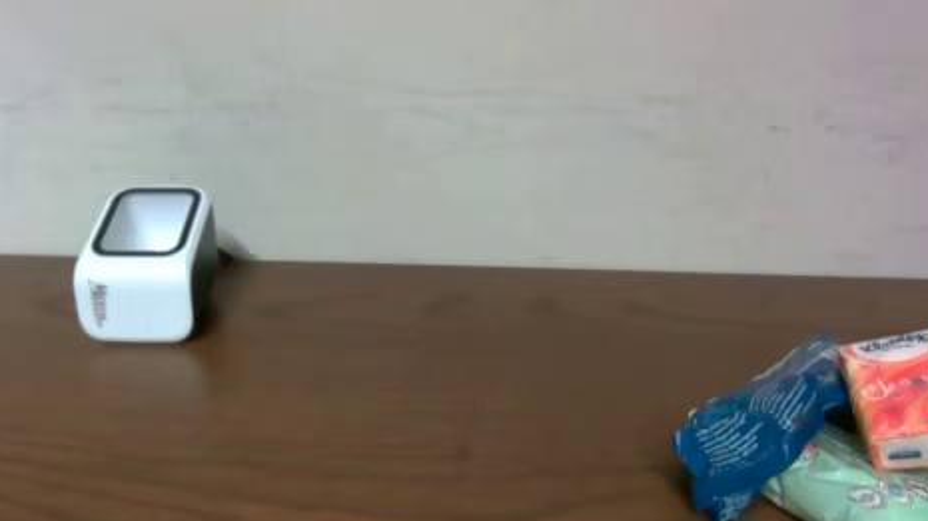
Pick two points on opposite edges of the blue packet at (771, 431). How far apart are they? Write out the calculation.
Physical size ≈ 4.3 cm
Endpoints: (735, 393), (797, 458)
Size in pixels = sqrt((797 - 735)^2 + (458 - 393)^2) = 90 px
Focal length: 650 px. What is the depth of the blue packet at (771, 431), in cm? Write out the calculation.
Distance = focal length * physical size / size in pixels = 650 * 4.3 / 90 = 31.1 cm
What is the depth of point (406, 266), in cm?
60.3
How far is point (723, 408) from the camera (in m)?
0.33
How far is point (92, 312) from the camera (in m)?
0.47
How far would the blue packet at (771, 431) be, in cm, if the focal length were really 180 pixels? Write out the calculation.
Distance = focal length * physical size / size in pixels = 180 * 4.3 / 90 = 8.6 cm
